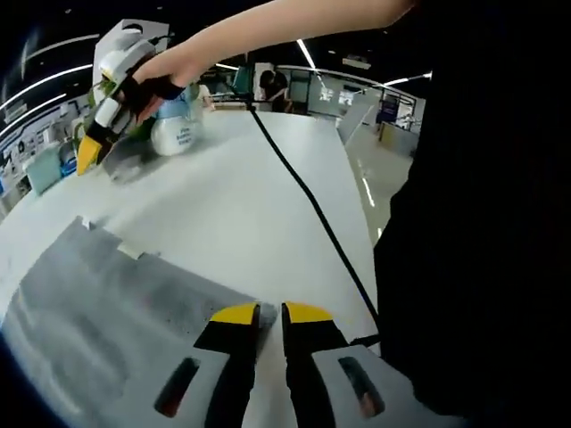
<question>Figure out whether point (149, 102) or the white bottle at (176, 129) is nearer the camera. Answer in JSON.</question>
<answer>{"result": "point (149, 102)"}</answer>
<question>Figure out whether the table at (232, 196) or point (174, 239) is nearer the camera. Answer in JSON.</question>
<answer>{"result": "point (174, 239)"}</answer>
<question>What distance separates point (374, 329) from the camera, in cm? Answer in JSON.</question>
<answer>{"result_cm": 11.8}</answer>
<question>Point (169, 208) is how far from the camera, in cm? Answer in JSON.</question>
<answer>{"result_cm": 22.5}</answer>
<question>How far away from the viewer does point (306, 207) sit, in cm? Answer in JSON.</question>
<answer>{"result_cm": 25.2}</answer>
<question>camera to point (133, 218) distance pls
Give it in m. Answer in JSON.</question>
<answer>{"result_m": 0.201}</answer>
